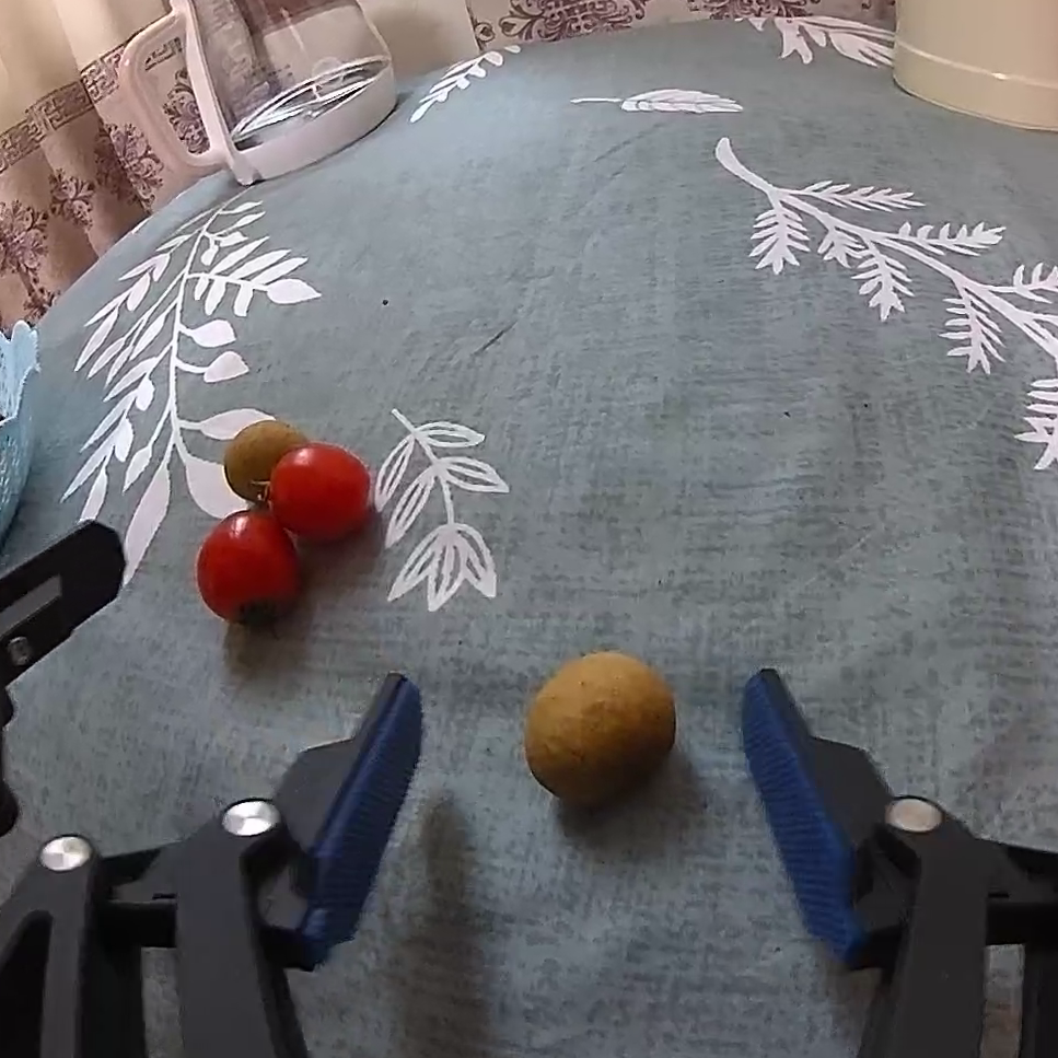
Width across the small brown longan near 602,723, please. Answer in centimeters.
2.9 cm
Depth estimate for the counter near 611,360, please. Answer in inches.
7.7 in
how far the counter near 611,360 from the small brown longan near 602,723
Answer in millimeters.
117 mm
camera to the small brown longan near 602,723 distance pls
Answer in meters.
0.110 m
